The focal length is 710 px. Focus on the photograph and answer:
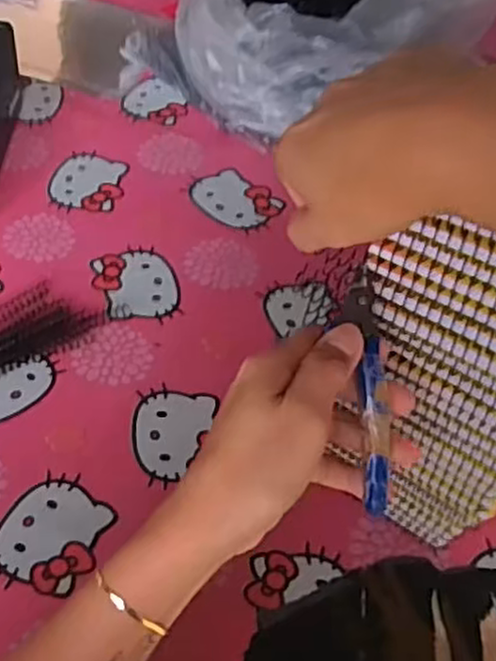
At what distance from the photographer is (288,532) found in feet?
1.67

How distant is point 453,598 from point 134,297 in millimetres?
344

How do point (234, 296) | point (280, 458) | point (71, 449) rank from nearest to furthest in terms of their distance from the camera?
1. point (280, 458)
2. point (71, 449)
3. point (234, 296)

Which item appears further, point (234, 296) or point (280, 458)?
point (234, 296)

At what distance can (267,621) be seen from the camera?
47.4 cm

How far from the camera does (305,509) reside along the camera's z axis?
522mm

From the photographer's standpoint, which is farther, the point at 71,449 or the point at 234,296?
the point at 234,296

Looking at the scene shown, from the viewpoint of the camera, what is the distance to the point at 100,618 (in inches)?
12.15

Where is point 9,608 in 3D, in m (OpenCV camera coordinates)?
(-0.159, 0.187, 0.442)

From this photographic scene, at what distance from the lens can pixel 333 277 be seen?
1.319 feet

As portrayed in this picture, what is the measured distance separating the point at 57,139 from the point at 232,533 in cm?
56.6

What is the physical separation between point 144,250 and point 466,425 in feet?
1.16

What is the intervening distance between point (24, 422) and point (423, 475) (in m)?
0.29

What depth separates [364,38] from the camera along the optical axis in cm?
66.7

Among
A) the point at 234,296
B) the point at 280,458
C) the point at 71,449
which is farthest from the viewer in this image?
the point at 234,296

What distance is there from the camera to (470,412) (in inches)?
16.26

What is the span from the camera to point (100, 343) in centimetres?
59.2

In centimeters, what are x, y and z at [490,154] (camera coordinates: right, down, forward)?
(7.6, -5.6, 25.4)

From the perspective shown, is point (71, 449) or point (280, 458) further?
point (71, 449)

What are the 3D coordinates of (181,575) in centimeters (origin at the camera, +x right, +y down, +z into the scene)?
(-3.0, 11.1, 31.3)

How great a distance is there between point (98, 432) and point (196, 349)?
0.11 meters

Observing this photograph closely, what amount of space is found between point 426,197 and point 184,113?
57.8cm

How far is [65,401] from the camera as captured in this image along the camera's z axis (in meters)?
0.55
